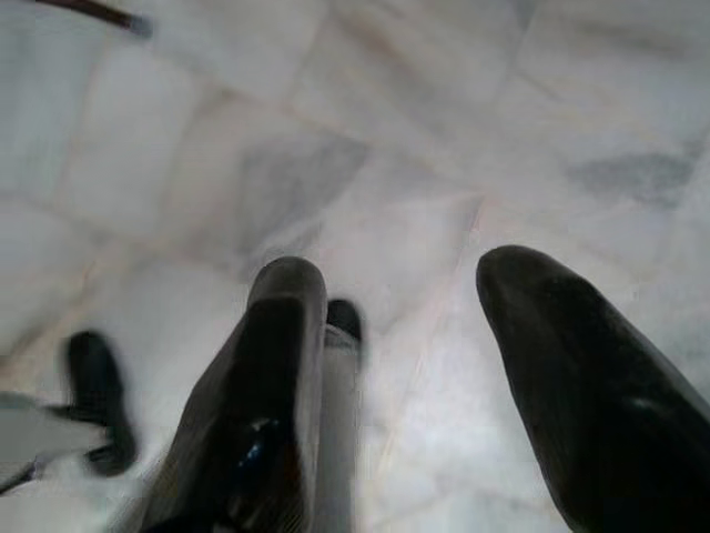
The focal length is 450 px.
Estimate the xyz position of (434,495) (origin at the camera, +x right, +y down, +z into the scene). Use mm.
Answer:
(113, 331, 634)

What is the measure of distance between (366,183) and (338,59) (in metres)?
0.188

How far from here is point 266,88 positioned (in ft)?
2.132

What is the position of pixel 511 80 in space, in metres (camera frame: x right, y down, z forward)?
(0.232, -0.269, 0.658)

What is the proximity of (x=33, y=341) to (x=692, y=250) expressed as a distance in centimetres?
96.7

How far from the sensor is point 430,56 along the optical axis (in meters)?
0.656

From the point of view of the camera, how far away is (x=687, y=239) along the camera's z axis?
0.663 meters

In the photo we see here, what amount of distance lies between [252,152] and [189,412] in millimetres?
619

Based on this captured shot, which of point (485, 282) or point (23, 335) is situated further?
point (23, 335)

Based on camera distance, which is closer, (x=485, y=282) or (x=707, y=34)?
(x=485, y=282)

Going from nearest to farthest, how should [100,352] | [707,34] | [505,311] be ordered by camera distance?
[505,311], [100,352], [707,34]

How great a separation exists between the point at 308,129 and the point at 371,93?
0.105m

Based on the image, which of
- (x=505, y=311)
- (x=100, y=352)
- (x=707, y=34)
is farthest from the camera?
(x=707, y=34)

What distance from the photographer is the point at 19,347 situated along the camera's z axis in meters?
0.628

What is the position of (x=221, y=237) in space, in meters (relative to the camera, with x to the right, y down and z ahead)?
(-0.192, -0.037, 0.640)

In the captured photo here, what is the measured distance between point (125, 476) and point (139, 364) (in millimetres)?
160

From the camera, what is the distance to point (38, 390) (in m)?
0.628

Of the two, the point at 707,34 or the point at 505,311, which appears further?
the point at 707,34

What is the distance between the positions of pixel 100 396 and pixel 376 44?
0.631 m

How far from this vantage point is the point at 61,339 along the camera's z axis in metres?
0.629

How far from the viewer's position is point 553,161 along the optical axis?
0.656m

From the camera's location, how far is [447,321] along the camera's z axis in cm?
64.3

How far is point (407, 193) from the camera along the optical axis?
64.7 cm
